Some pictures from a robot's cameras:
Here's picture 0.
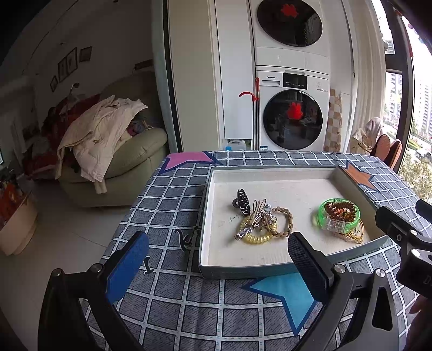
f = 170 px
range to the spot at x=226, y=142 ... 136.7 cm
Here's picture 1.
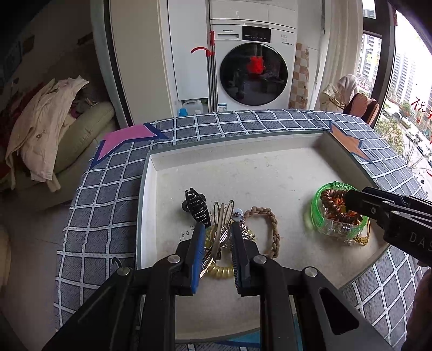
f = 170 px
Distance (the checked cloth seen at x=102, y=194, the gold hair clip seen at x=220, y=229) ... 18.8 cm
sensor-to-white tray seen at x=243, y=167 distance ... 22.2 cm
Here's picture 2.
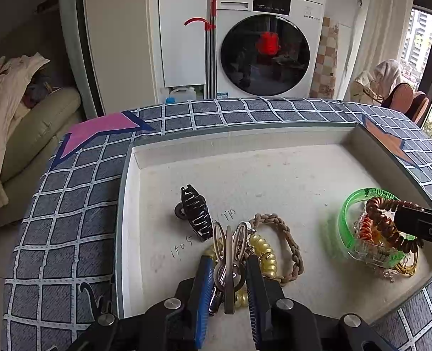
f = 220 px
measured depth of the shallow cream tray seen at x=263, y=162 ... 23.1 cm
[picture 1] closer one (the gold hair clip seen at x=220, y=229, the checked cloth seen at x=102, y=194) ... The gold hair clip
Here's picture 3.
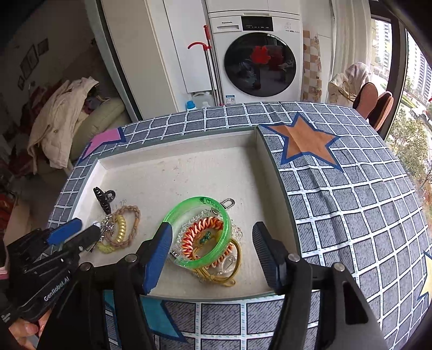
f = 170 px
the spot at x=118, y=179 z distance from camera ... 25.4 cm
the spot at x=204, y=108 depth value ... 35.0 cm
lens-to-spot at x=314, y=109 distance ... 29.7 cm
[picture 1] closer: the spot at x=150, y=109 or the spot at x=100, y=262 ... The spot at x=100, y=262
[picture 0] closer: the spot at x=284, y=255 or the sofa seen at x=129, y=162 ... The spot at x=284, y=255
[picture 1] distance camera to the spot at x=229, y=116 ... 32.2 cm
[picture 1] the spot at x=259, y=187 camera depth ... 19.8 cm
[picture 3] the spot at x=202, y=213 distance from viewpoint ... 17.5 cm
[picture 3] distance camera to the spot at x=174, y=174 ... 23.6 cm
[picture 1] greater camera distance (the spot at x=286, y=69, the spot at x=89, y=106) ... The spot at x=286, y=69
